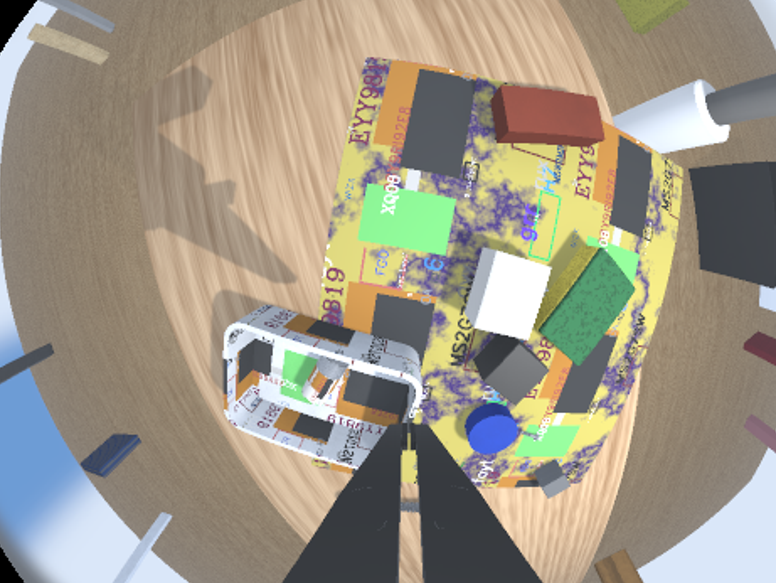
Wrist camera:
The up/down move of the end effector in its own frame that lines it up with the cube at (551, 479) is 16.5 centimetres down.
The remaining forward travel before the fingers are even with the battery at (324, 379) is 12.2 centimetres.
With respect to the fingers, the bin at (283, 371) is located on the left.
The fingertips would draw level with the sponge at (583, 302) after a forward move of 9.9 centimetres.
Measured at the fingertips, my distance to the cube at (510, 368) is 13.3 centimetres.
